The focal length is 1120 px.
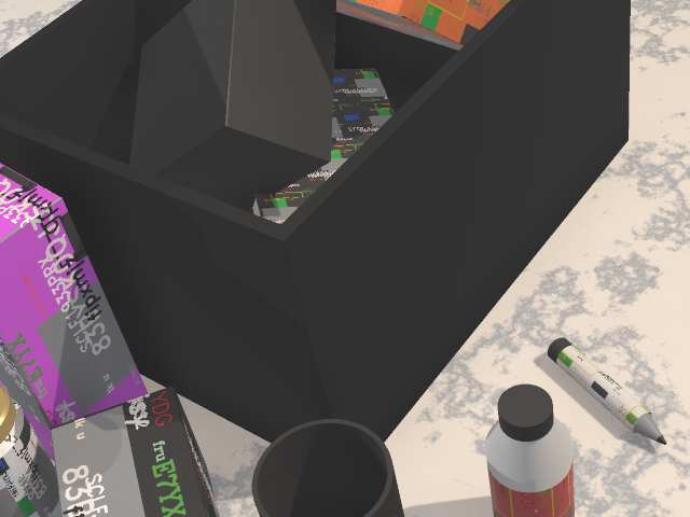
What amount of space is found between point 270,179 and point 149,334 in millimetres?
137

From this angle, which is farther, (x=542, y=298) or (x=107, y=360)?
(x=542, y=298)

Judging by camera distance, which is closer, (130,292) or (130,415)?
(130,415)

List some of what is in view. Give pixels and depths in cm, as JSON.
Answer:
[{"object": "bottle", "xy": [529, 457], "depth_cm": 61.4}, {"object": "box", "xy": [237, 97], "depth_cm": 70.4}, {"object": "marker", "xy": [604, 389], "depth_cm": 73.6}]

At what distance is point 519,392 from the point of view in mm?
619

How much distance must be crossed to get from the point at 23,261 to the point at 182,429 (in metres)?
0.138

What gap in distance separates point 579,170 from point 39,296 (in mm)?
430

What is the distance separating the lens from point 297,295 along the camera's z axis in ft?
2.013

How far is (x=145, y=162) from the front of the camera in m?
0.784

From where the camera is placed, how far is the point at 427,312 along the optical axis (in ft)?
2.442

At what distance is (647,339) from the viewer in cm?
78.2

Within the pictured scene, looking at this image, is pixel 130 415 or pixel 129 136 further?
pixel 129 136

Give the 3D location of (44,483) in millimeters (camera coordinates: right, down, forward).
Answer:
(-192, 144, 716)

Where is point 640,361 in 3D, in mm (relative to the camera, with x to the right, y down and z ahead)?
(203, 71, 769)

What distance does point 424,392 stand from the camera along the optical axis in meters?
0.780

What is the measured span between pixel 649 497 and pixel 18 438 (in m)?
0.390

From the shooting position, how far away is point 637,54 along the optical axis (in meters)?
1.027

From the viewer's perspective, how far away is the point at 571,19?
778mm
